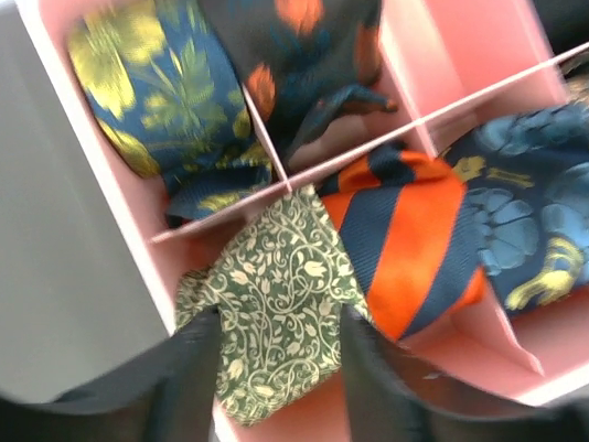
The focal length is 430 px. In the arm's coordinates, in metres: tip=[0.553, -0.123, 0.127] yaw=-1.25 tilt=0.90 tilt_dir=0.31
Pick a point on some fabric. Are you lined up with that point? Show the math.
Fabric: at (153, 71)
Where the gripper would land if lowered vertically: (278, 315)
Offset right in the picture ≈ -0.046 m
Offset up in the picture ≈ 0.090 m
Picture right, in the arm's axes = (cos(yaw), sin(yaw)) = (cos(-1.25), sin(-1.25)) = (0.315, -0.949)
Picture up, in the arm's axes = (-sin(yaw), cos(yaw)) = (0.949, 0.315)
Move = offset right × picture right + offset up × picture up = -0.046 × (0.315, -0.949) + 0.090 × (0.949, 0.315) = (0.071, 0.072) m
Goal = tip + move = (0.553, -0.123) + (0.071, 0.072) = (0.624, -0.051) m
Length of the move = √(0.071² + 0.072²) = 0.101 m
Lined up (within 0.02 m)? 0.101 ≥ 0.02, so no
